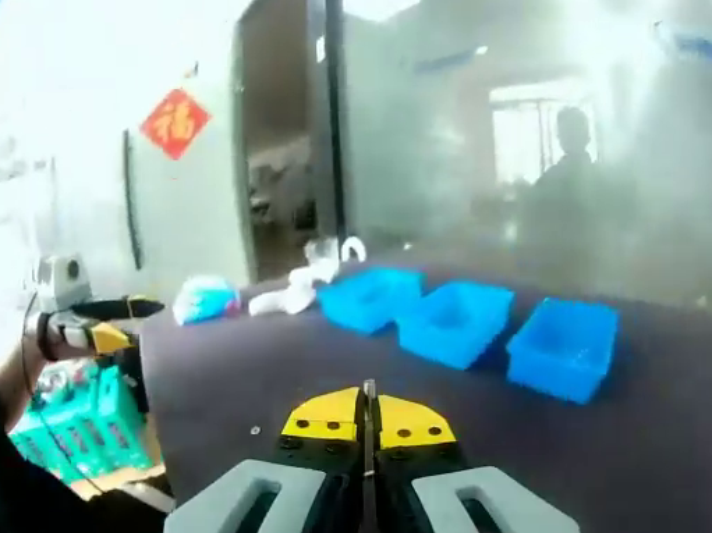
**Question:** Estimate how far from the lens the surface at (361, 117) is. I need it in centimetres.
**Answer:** About 82.8 cm.

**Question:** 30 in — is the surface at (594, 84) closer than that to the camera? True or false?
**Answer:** True.

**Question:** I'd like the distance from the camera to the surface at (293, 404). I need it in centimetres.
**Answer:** About 31.1 cm.

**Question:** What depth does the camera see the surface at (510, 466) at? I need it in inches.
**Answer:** About 7.3 in.

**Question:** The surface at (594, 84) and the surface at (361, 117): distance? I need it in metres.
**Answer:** About 0.663 m.

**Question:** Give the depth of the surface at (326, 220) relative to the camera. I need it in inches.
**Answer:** About 39.2 in.

